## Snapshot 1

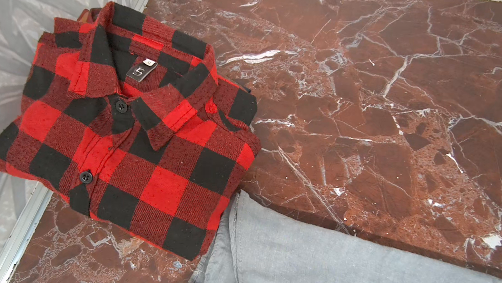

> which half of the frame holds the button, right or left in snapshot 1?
Left.
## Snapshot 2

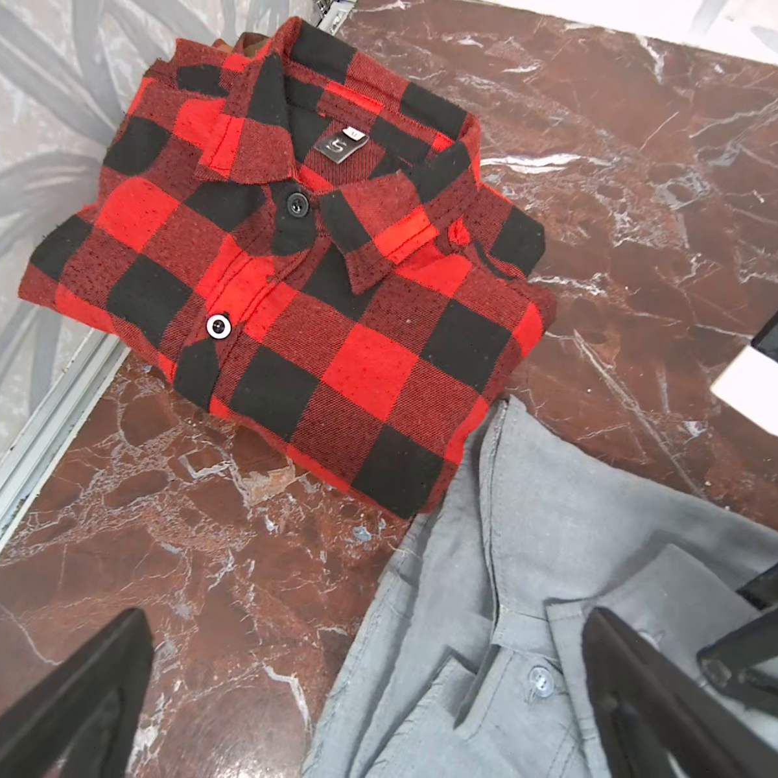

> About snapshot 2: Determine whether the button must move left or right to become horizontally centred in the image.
Right.
